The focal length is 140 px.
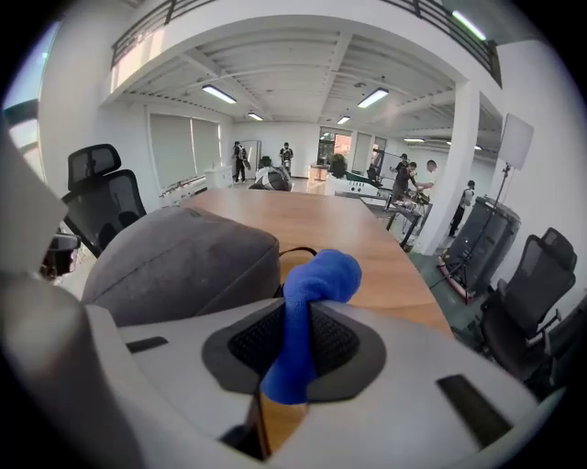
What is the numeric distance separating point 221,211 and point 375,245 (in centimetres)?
60.4

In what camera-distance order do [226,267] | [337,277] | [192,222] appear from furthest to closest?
1. [192,222]
2. [226,267]
3. [337,277]

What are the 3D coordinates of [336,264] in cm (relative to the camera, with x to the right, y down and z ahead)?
(3.8, 3.1, 12.2)

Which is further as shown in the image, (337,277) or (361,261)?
(361,261)

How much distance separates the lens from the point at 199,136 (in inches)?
135.75

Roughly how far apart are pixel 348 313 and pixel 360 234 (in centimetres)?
43.3

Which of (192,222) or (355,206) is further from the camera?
(355,206)

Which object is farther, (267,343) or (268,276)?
(268,276)

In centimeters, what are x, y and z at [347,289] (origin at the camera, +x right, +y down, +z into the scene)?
(4.6, 5.1, 11.2)

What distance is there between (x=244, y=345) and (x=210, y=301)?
0.070 meters

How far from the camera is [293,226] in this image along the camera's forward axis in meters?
0.474

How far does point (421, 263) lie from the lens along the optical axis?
141.9 cm

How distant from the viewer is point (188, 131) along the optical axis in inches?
117.55

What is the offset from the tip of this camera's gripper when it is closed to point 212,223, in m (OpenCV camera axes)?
(-0.103, -0.062, 0.064)

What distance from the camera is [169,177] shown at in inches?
111.41

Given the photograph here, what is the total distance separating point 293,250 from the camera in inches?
13.52

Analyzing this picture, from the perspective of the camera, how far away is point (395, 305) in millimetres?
226

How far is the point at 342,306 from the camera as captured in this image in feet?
0.288

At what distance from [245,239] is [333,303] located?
122mm

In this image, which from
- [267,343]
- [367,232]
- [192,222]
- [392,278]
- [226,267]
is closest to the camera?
[267,343]

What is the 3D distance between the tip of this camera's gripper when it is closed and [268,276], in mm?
76

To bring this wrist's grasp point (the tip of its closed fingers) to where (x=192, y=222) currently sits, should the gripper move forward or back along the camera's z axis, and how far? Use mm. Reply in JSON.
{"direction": "forward", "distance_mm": 59}

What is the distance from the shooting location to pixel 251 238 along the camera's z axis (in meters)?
0.171

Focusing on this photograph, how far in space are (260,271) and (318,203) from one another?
1.911 feet

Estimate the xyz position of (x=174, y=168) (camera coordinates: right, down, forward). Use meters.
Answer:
(-3.302, -1.726, 2.940)

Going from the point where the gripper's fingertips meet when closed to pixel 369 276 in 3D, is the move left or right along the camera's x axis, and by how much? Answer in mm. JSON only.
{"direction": "right", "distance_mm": 184}
